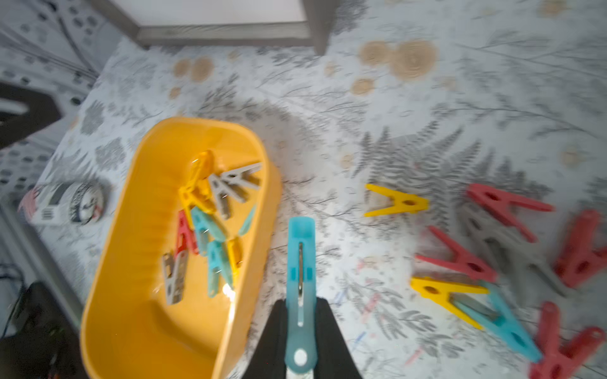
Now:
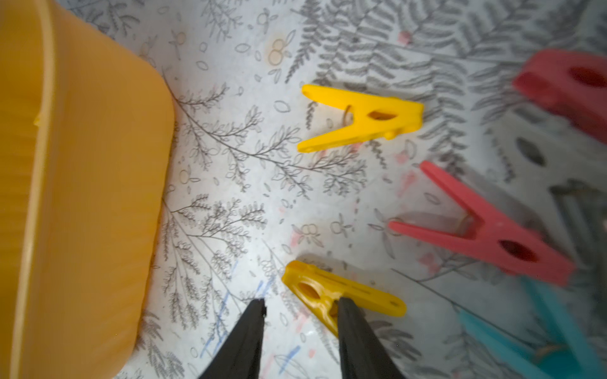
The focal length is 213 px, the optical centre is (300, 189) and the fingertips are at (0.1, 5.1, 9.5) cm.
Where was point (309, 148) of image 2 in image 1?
[369, 215]
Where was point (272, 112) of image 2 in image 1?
[344, 193]
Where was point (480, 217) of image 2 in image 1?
[457, 252]
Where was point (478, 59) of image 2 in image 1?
[450, 179]
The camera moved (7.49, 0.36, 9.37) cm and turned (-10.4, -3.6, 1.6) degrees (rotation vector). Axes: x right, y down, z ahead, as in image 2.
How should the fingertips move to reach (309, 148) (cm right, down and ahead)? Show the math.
Match in image 1: (369, 215)
Lens distortion: small
Corrected for the turn = (369, 215) rotated by (10.4, 3.6, -1.6) degrees = (384, 174)
Parallax in x = 384 - 309 = 75 px
Pixels from centre = 384 - 300 = 84 px
Depth = (focal length * move right - pixels from centre * move ahead) / parallax = (213 * 7.49 - 84 * 9.37) / 75 = (1595.37 - 787.08) / 75 = 808.29 / 75 = 10.8 cm
Right of the camera ~ 0.4 cm
Down from the camera ~ -1.9 cm
From the fingertips = (right, down, depth) - fingertips = (0.4, -1.9, 10.8) - (0.1, 5.1, 9.5) = (0.3, -7.0, 1.3) cm
Between the fingers? no
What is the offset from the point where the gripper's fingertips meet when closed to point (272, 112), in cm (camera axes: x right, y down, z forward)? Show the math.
Match in image 1: (344, 193)
Lens distortion: small
Corrected for the turn = (344, 193) rotated by (10.4, 3.6, -1.6) degrees = (358, 152)
Parallax in x = 358 - 272 = 86 px
Pixels from centre = 358 - 300 = 58 px
Depth = (focal length * move right - pixels from centre * move ahead) / parallax = (213 * 7.49 - 58 * 9.37) / 86 = (1595.37 - 543.46) / 86 = 1051.91 / 86 = 12.2 cm
Right of the camera ~ -1.6 cm
Down from the camera ~ -4.1 cm
From the fingertips = (right, down, depth) - fingertips = (-1.6, -4.1, 12.2) - (0.1, 5.1, 9.5) = (-1.7, -9.2, 2.7) cm
Between the fingers? no
